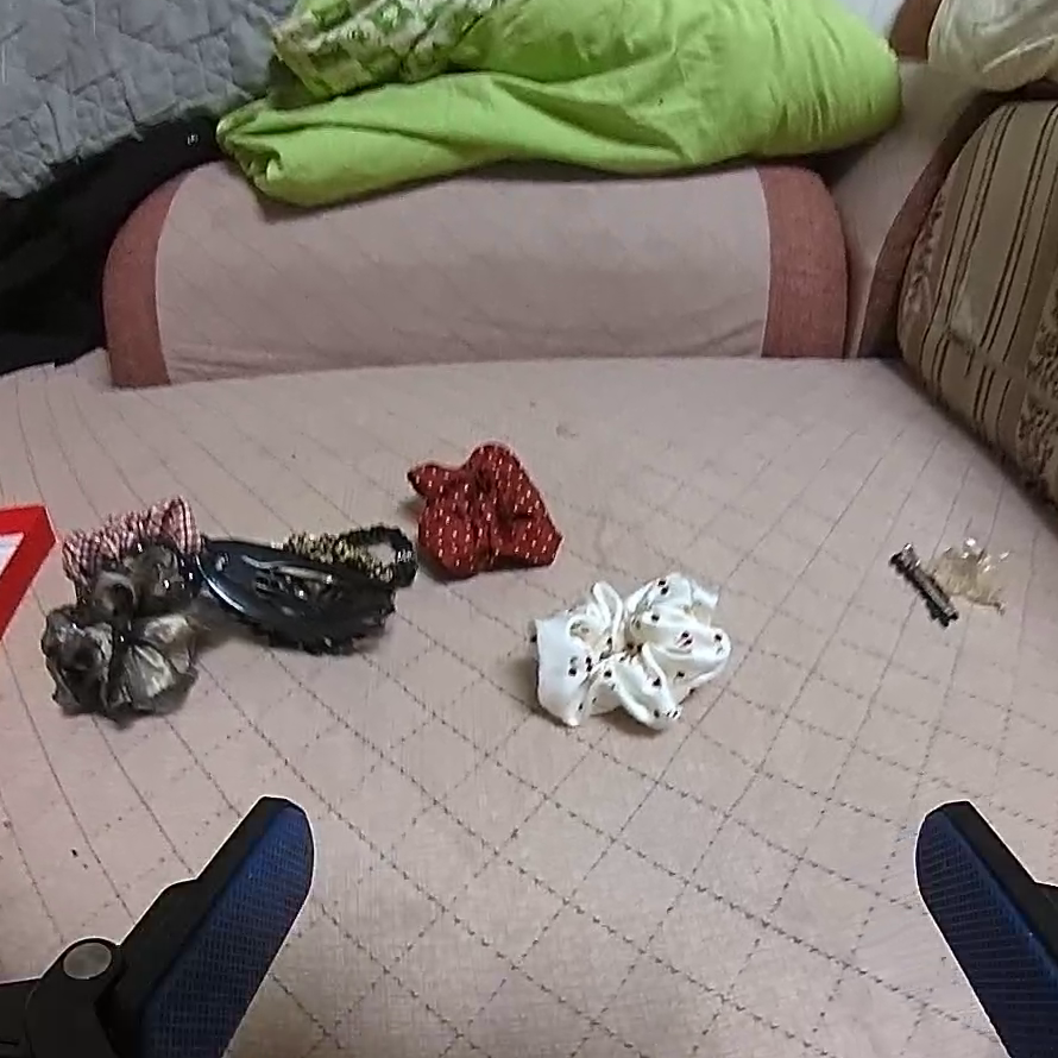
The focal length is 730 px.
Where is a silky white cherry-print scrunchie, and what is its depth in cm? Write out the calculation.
Location: (643, 650)
Edge pixels: (538, 668), (729, 641)
Size in the image = √((729 − 538)² + (668 − 641)²) = 193 px
Physical size ≈ 8.4 cm
Depth = focal length × physical size / size in the image = 730 × 8.4 / 193 = 31.8 cm
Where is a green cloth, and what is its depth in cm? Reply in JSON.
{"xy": [426, 60], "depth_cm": 55.9}
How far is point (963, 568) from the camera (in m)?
0.413
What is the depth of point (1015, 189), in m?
0.494
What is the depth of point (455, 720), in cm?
32.5
